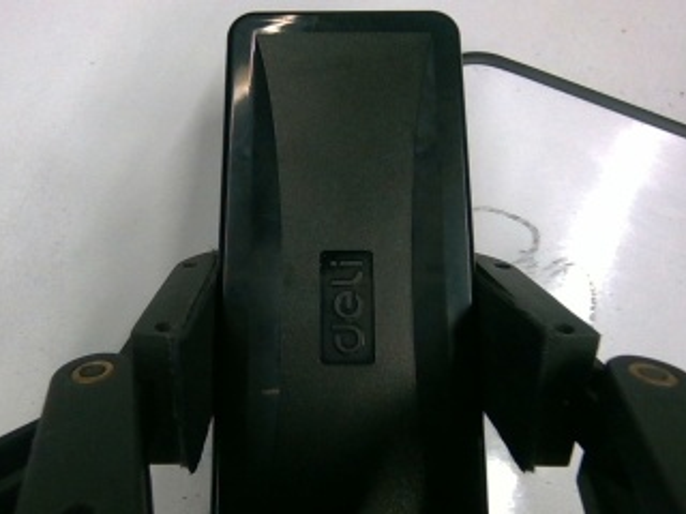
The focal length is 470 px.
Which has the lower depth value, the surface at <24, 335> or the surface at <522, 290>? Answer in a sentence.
That would be the surface at <522, 290>.

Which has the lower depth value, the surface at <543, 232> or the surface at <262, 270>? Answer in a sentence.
That would be the surface at <262, 270>.

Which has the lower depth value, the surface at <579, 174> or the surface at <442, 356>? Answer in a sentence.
That would be the surface at <442, 356>.

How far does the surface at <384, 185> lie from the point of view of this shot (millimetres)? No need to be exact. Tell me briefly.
Close to 84 millimetres.

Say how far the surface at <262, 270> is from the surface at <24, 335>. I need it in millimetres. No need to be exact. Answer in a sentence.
It's about 90 millimetres.

